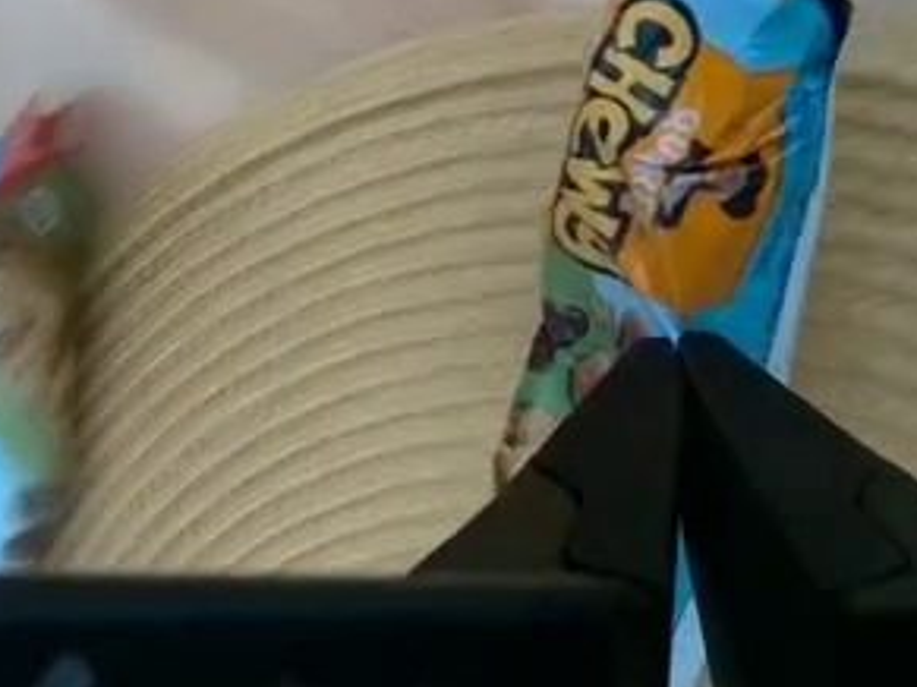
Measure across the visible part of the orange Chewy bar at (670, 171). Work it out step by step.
Real size: about 2.9 cm
Endpoints: (564, 149), (820, 204)
Apparent size = sqrt((820 - 564)^2 + (204 - 149)^2) = 262 px
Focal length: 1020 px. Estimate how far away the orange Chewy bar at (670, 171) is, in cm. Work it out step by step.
Distance from the camera = focal length * real size / apparent size = 1020 * 2.9 / 262 = 11.3 cm
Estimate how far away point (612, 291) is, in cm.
11.1
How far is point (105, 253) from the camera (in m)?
0.18
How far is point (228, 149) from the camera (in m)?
0.17
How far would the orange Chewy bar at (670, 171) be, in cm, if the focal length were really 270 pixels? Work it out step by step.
Distance from the camera = focal length * real size / apparent size = 270 * 2.9 / 262 = 3.0 cm
